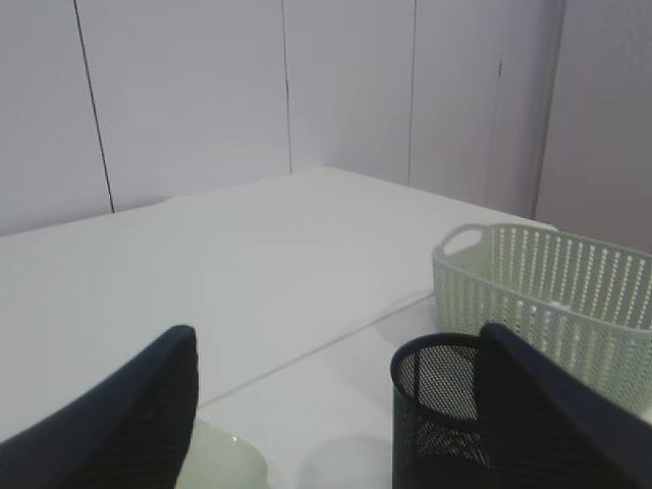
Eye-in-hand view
[request] camera to the spot at <421, 111> distance pls
Tell me briefly.
[reply] About 132.9 cm from the camera.
[request] How much deeper does the spot at <419, 30> sit in the image than the spot at <319, 408>? Tell me briefly.
[reply] About 81.9 cm.
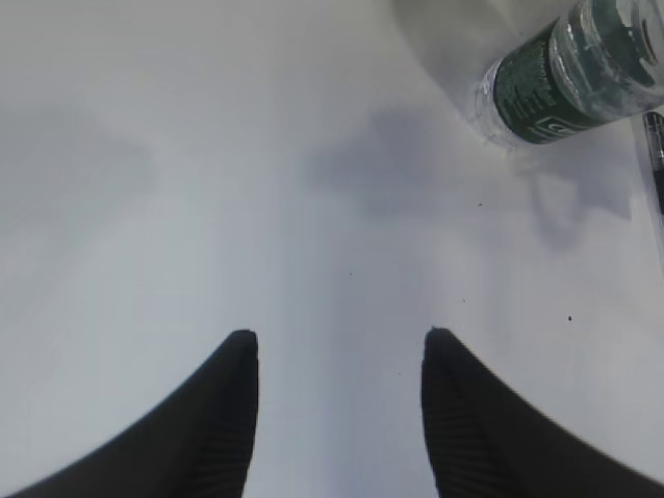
[request] camera to the spot at <203, 158> distance pls
Tell me briefly.
[reply] About 29.5 cm from the camera.
[request] How much deeper does the spot at <316, 75> sit in the image than the spot at <180, 428>? Tell me briefly.
[reply] About 22.8 cm.
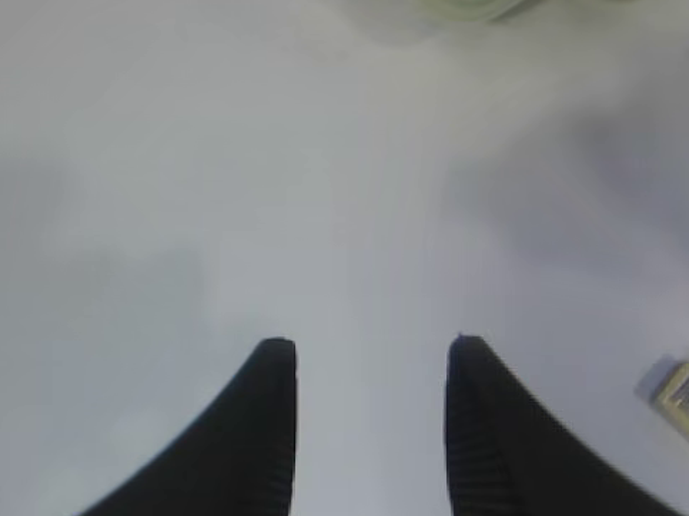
[request] camera to the spot at <131, 116> distance pls
Tell me briefly.
[reply] About 36.0 cm from the camera.
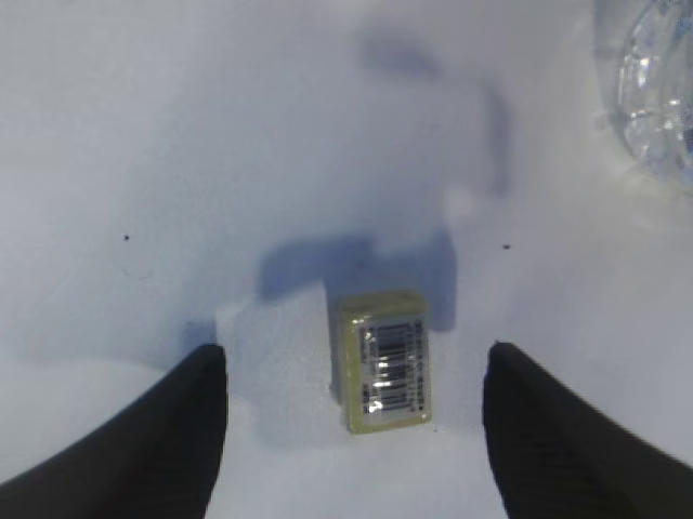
[request] camera to the spot at <681, 353> distance pls
Tell me briefly.
[reply] About 16.1 cm from the camera.
